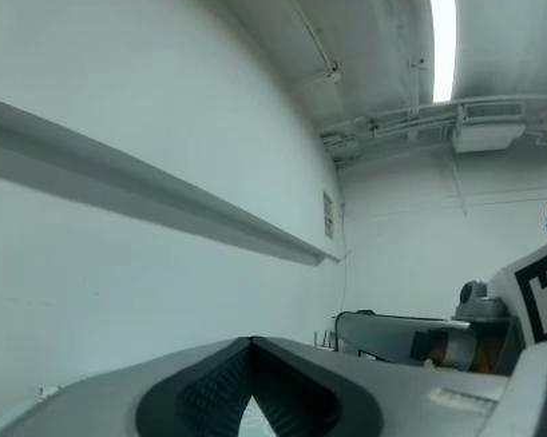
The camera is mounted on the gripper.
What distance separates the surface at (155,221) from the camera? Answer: 2.5 feet
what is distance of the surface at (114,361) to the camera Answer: 1.5 feet
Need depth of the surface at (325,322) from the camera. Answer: 7.8 feet
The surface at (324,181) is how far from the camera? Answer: 8.3 feet
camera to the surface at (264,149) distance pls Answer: 4.3 feet
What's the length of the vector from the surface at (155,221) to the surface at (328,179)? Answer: 7.8 feet
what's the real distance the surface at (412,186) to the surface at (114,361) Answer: 11.6 feet
